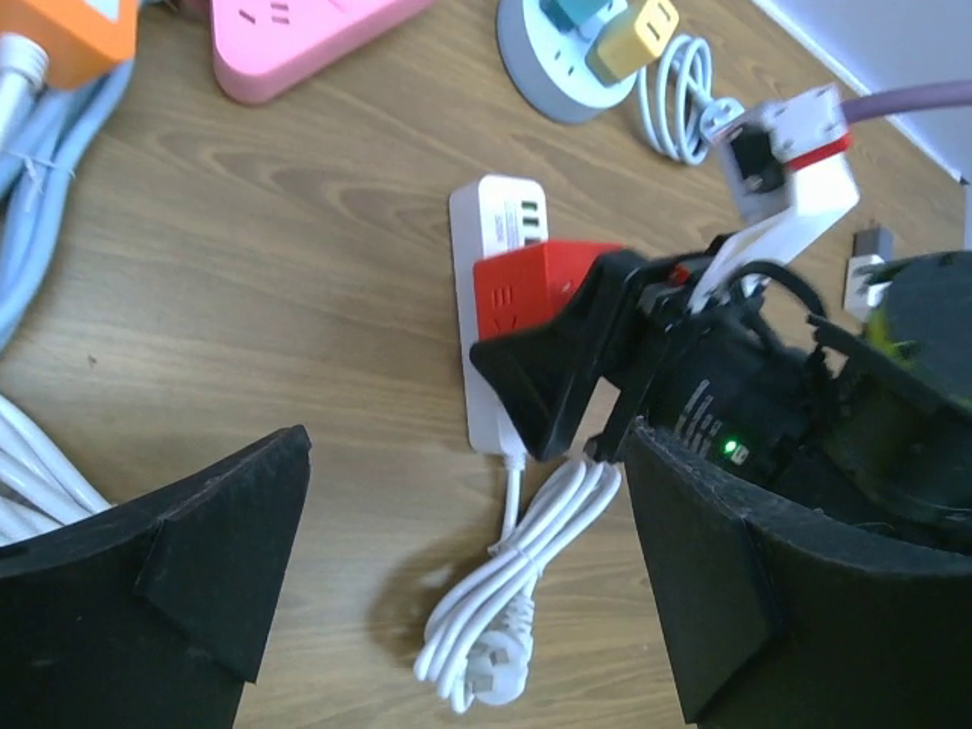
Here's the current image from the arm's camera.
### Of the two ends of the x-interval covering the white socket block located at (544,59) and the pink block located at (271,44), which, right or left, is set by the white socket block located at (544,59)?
Right.

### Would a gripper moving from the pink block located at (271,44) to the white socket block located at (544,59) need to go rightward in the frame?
Yes.

